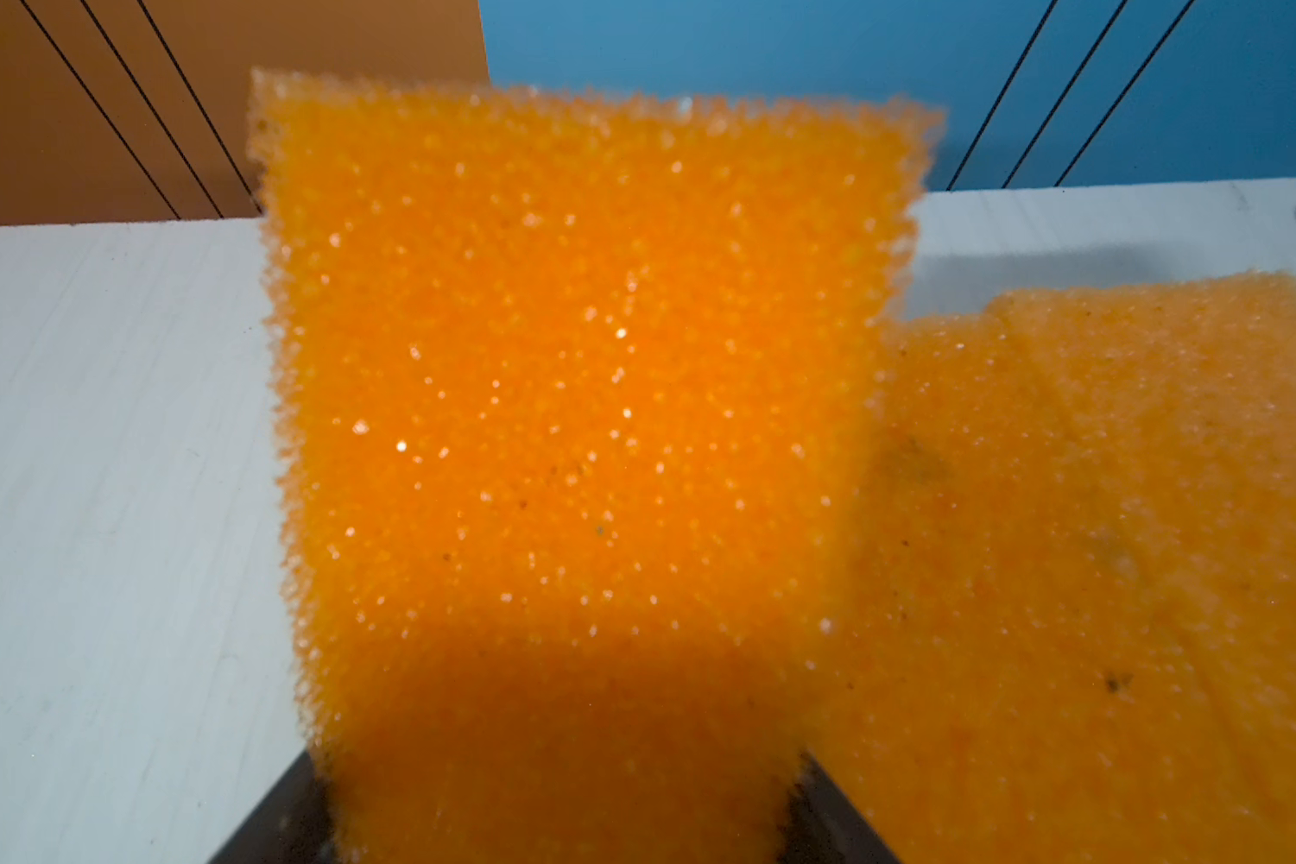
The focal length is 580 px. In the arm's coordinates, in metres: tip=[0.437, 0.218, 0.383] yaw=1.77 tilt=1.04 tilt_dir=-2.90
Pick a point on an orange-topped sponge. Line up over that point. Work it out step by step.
Orange-topped sponge: pixel (579, 291)
Going straight down, the gripper lands at: (557, 745)
Offset right in the image ≈ 0.008 m
Offset up in the image ≈ 0.033 m
Image right, in the arm's axes = (cos(yaw), sin(yaw)) = (cos(1.77), sin(1.77)) = (-0.198, 0.980)
Image up, in the arm's axes = (-sin(yaw), cos(yaw)) = (-0.980, -0.198)
Move = offset right × image right + offset up × image up = 0.008 × (-0.198, 0.980) + 0.033 × (-0.980, -0.198) = (-0.034, 0.001) m
Target = tip + move = (0.437, 0.218) + (-0.034, 0.001) = (0.403, 0.219) m
Length of the move = √((-0.034)² + 0.001²) = 0.034 m
Lined up already (within 0.02 m)? 0.034 ≥ 0.02, so no
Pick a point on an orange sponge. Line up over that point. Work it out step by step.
Orange sponge: pixel (1242, 427)
Going straight down, the gripper lands at: (557, 745)
Offset right in the image ≈ 0.138 m
Offset up in the image ≈ 0.052 m
Image right, in the arm's axes = (cos(yaw), sin(yaw)) = (cos(1.77), sin(1.77)) = (-0.198, 0.980)
Image up, in the arm's axes = (-sin(yaw), cos(yaw)) = (-0.980, -0.198)
Move = offset right × image right + offset up × image up = 0.138 × (-0.198, 0.980) + 0.052 × (-0.980, -0.198) = (-0.078, 0.125) m
Target = tip + move = (0.437, 0.218) + (-0.078, 0.125) = (0.359, 0.343) m
Length of the move = √((-0.078)² + 0.125²) = 0.147 m
Lined up already (within 0.02 m)? 0.147 ≥ 0.02, so no
